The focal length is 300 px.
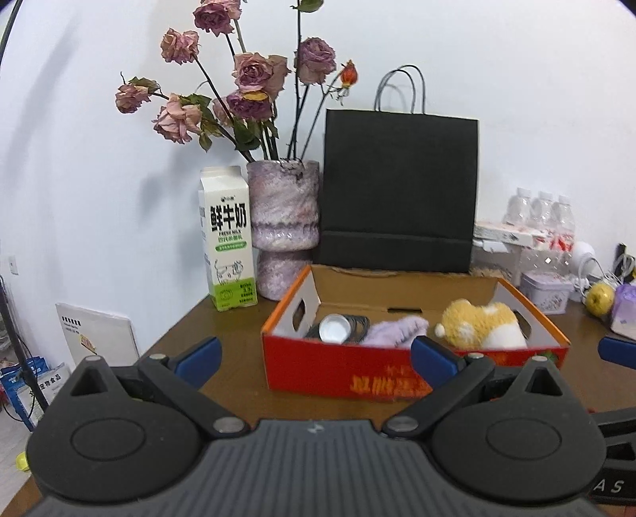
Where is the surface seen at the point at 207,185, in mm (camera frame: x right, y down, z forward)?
(-170, -124, 429)

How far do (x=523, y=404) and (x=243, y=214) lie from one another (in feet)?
1.478

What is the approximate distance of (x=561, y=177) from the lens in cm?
47.9

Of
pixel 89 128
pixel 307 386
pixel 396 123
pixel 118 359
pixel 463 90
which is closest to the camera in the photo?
pixel 307 386

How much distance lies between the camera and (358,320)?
369mm

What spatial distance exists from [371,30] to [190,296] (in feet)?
2.391

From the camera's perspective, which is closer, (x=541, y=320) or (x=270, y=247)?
(x=541, y=320)

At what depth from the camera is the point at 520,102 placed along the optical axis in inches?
17.72

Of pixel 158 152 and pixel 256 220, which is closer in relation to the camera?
pixel 256 220

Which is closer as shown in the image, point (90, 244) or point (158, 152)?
point (158, 152)

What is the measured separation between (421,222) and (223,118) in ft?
1.250

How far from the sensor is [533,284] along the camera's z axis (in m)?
0.445

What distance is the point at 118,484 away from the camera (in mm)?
33

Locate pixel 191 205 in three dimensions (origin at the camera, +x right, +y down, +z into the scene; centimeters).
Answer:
(-27.9, -13.4, 61.4)

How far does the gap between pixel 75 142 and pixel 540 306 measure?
121.6 centimetres

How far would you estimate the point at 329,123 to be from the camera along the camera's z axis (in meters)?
0.434

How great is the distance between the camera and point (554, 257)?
0.486 metres

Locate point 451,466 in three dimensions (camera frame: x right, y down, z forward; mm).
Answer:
(26, 38, 42)

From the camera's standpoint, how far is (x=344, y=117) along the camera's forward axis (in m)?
0.428

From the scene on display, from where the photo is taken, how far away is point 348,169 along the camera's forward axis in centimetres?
44.9

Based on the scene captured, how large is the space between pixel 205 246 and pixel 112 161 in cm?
45.1

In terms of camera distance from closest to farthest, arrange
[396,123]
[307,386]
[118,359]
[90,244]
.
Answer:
[307,386]
[396,123]
[90,244]
[118,359]

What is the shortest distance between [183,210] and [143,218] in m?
0.126
